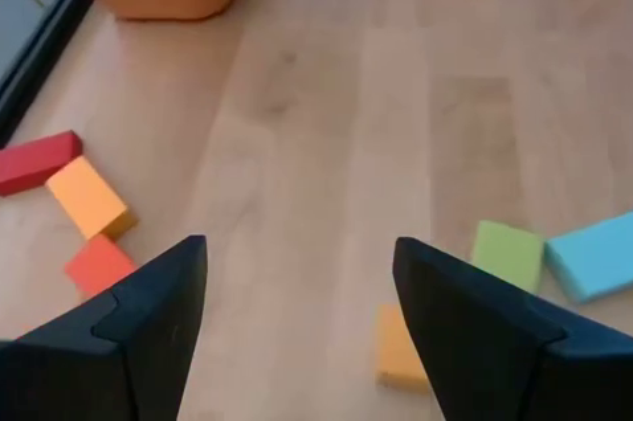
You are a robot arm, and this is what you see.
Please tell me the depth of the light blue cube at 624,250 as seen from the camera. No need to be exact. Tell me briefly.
0.19 meters or so.
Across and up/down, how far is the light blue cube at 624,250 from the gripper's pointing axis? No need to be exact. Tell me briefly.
Move the gripper 0.15 meters right and 0.04 meters down.
